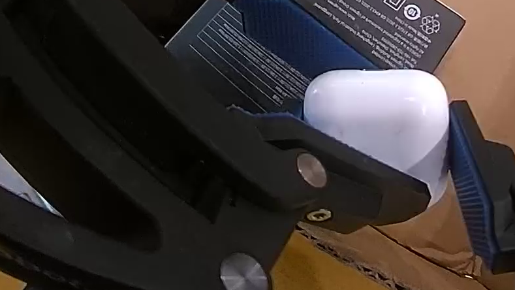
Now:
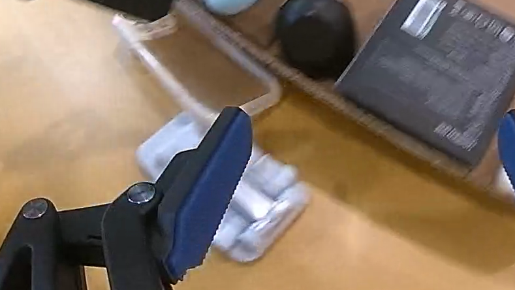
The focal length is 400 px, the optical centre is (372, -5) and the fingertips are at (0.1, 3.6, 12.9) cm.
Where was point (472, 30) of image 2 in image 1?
out of view
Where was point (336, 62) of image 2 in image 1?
[181, 20]
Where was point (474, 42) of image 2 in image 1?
[365, 13]
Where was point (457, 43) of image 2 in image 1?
[341, 10]
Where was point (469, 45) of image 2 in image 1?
[358, 15]
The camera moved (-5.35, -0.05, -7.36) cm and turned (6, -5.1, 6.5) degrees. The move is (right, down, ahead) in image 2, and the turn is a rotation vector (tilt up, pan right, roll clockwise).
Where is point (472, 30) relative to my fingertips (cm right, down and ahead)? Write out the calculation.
Match in image 1: out of view, so can't triangulate
Depth ~ 25.1 cm
Right of the camera ~ 6.5 cm
Down from the camera ~ 2.2 cm
Offset = (right, down, depth) - fingertips = (6.5, 2.2, 25.1) - (0.1, 3.6, 12.9) = (6.4, -1.4, 12.2) cm
Is that point where the fingertips would close? no
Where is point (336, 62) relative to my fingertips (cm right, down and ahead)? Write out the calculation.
Match in image 1: (181, 20)
Lens distortion: too large to triangulate
Depth ~ 26.7 cm
Right of the camera = (x - centre x) * depth / focal length = (336 - 372) * 26.7 / 400 = -2.4 cm
Down from the camera = (y - centre y) * depth / focal length = (62 - (-5)) * 26.7 / 400 = 4.5 cm
Offset = (right, down, depth) - fingertips = (-2.4, 4.5, 26.7) - (0.1, 3.6, 12.9) = (-2.5, 0.9, 13.8) cm
Is that point where the fingertips would close? no
